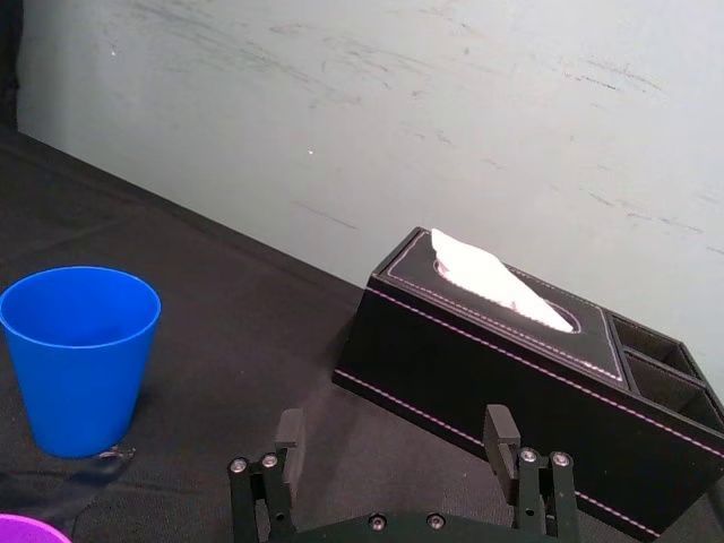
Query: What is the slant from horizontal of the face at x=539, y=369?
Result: 87 deg
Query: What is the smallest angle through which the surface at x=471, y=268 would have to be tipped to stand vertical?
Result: 50 deg
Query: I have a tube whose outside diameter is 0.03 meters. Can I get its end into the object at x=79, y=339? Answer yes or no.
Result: yes
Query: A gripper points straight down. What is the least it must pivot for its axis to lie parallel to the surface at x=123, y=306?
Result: 8 deg
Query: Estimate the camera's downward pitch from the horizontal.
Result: 27 deg
